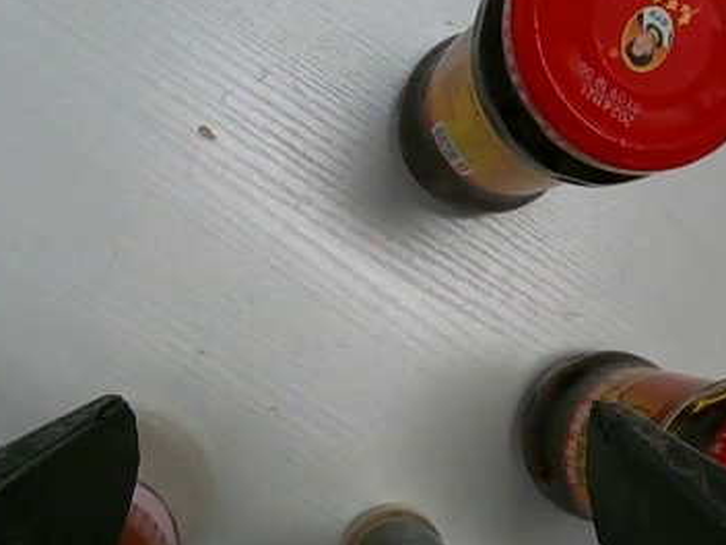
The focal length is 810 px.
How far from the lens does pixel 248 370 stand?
300 mm

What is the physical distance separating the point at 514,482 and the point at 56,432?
0.229 metres

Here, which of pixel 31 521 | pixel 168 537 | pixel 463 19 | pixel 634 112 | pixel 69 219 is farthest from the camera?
pixel 463 19

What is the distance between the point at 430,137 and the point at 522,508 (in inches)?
5.99

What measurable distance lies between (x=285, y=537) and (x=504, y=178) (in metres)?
0.157

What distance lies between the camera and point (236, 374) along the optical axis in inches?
11.78

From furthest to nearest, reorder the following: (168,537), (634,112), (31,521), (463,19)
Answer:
1. (463,19)
2. (168,537)
3. (634,112)
4. (31,521)

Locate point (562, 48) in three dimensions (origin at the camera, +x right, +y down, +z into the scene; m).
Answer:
(0.044, -0.049, 0.181)

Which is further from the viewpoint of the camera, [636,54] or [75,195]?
[75,195]

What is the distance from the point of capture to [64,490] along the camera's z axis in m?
0.117

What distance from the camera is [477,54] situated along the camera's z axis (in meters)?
0.204

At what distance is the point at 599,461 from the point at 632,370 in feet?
0.498

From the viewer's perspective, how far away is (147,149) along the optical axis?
11.62 inches

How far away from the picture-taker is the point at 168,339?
29.5 cm

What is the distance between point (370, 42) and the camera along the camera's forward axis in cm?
31.0

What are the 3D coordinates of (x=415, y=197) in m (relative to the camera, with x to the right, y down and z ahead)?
(0.020, -0.028, 0.312)

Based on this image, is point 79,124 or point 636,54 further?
point 79,124

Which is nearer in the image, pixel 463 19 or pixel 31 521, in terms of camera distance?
pixel 31 521

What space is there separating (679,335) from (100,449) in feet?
0.866

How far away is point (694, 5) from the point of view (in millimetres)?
187

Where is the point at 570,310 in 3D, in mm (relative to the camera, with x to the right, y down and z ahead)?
(83, 15, 322)

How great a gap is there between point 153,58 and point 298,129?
0.185 feet

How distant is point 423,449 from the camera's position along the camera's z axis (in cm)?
31.1
